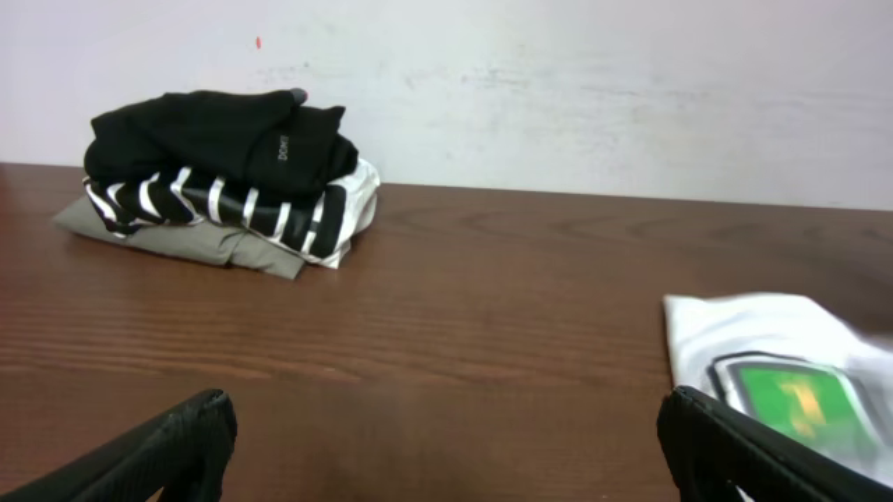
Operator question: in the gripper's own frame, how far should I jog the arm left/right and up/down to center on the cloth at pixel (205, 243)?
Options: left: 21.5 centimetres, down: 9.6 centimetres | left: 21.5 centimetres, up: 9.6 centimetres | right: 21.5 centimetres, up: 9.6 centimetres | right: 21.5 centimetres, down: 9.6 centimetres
left: 21.5 centimetres, down: 9.6 centimetres
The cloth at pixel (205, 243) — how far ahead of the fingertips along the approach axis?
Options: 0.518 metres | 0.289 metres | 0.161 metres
0.289 metres
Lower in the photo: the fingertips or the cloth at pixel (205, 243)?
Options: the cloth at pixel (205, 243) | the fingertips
the fingertips
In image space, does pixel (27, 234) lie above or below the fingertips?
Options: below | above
above
